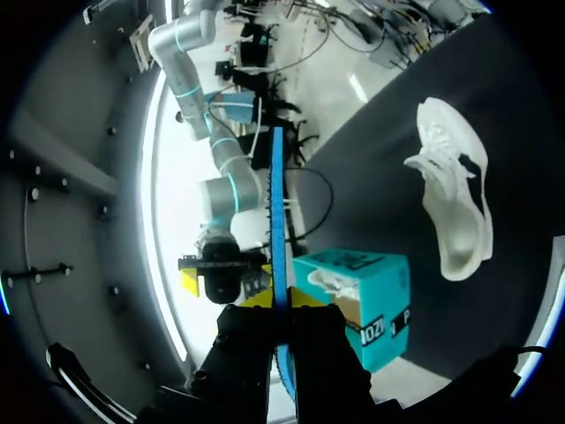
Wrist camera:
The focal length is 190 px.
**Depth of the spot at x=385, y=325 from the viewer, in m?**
Roughly 0.313 m

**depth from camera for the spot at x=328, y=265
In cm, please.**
Roughly 46.3 cm

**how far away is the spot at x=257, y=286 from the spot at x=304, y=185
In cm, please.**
Roughly 219.2 cm

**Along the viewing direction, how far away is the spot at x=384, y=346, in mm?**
Roughly 308 mm

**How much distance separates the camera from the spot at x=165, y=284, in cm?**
Roughly 263.8 cm

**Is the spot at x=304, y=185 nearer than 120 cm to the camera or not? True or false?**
True

